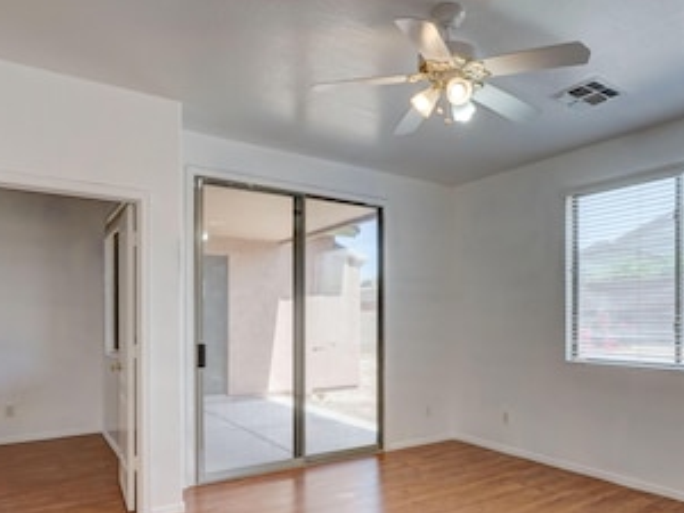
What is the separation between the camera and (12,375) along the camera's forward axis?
589 centimetres

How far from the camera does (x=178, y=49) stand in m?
3.07

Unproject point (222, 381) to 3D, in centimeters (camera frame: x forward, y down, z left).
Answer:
(445, 106, 94)

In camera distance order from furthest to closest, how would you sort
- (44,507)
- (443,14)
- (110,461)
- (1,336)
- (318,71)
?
(1,336) → (110,461) → (44,507) → (318,71) → (443,14)

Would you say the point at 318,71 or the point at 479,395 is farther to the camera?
the point at 479,395

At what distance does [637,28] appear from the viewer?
2.58 meters

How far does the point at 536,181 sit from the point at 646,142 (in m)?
1.06

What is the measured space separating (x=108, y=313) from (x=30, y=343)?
3.66ft

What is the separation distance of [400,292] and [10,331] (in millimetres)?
4030

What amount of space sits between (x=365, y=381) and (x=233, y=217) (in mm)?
1946

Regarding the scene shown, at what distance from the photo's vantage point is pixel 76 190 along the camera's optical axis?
3.53m

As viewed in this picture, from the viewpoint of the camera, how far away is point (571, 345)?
437 centimetres

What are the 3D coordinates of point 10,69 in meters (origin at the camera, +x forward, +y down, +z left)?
(3.40, -1.00, 1.80)

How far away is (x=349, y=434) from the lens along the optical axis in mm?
4988

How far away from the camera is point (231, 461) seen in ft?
14.3

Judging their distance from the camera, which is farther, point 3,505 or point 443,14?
point 3,505

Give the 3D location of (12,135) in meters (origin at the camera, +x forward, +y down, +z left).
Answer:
(3.37, -0.64, 1.80)

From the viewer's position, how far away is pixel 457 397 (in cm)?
552

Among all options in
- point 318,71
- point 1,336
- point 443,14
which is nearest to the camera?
point 443,14

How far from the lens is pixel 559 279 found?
451 centimetres

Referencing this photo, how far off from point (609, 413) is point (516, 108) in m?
2.67

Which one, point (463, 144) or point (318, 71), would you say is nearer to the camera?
point (318, 71)

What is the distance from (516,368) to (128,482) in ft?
11.0
